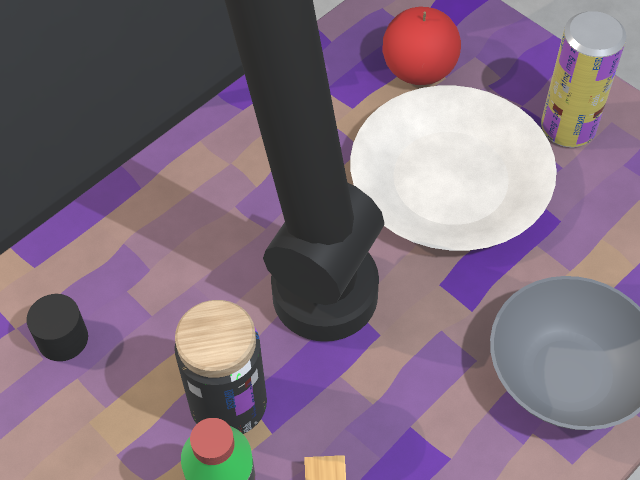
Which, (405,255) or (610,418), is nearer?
(610,418)

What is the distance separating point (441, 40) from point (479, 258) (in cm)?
21.4

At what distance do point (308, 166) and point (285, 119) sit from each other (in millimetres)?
50

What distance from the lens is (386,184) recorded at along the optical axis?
1007 millimetres

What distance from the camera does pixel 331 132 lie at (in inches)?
29.77

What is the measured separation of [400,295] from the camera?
0.951 metres

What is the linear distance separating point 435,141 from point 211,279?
0.834ft

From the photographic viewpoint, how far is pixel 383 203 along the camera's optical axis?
98.7 cm

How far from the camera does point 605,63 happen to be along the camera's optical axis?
3.068 feet

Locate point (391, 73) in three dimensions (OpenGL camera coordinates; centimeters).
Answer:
(7.2, 16.7, -109.0)

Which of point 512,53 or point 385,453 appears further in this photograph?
point 512,53

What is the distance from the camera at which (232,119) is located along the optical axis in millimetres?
1060

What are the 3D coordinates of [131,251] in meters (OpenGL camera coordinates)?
(-0.169, -0.010, -0.979)

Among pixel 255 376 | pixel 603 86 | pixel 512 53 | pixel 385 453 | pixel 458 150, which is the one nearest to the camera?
pixel 255 376

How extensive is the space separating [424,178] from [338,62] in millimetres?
168

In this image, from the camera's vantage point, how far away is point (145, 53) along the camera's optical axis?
1488 millimetres

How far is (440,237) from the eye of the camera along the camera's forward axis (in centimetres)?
96.5
